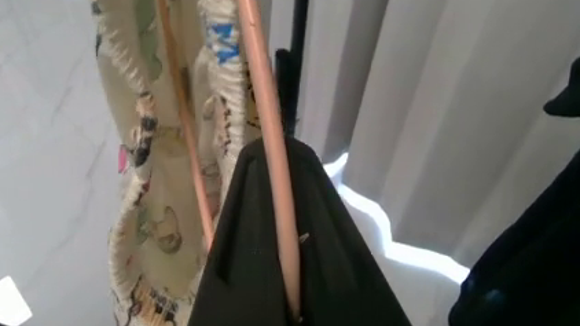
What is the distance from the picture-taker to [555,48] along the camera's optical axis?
2.620ft

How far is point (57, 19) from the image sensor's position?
1930 millimetres

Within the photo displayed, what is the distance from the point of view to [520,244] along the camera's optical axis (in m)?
0.702

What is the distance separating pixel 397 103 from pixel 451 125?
182 millimetres

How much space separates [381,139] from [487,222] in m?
0.317

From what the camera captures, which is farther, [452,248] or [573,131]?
[452,248]

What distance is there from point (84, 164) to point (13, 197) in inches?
9.65

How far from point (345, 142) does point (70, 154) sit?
92.7 cm

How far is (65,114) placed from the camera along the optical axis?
1.577 meters

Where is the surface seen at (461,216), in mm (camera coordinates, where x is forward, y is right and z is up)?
(1143, 415, -131)

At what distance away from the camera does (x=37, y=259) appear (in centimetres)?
120.8

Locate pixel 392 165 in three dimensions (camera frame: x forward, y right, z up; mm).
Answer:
(1213, 266, -7)

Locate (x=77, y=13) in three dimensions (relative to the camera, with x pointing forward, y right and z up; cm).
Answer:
(196.4, -98.6, 70.0)

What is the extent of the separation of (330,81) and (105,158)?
0.803 meters

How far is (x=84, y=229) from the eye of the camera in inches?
50.69

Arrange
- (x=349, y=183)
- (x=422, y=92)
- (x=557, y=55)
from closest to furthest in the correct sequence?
(x=557, y=55) < (x=422, y=92) < (x=349, y=183)

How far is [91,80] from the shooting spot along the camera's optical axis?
1.696 m

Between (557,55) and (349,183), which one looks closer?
(557,55)

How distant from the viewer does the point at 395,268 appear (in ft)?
4.195

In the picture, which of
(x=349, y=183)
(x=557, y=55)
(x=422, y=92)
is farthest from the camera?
(x=349, y=183)

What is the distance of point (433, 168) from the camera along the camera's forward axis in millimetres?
1067

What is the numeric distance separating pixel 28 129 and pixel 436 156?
4.487 feet

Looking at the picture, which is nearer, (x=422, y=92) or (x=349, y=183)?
(x=422, y=92)
